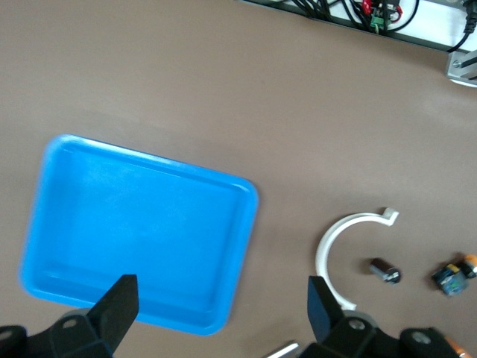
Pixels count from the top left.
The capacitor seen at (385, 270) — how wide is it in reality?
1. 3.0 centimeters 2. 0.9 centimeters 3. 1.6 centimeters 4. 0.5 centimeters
1. 3.0 centimeters

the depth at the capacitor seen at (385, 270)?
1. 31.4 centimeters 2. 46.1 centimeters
2. 46.1 centimeters

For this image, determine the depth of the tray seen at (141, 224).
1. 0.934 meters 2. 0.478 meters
2. 0.478 meters

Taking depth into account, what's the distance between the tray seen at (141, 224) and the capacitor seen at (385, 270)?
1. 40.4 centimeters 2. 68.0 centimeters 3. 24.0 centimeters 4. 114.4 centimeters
1. 40.4 centimeters

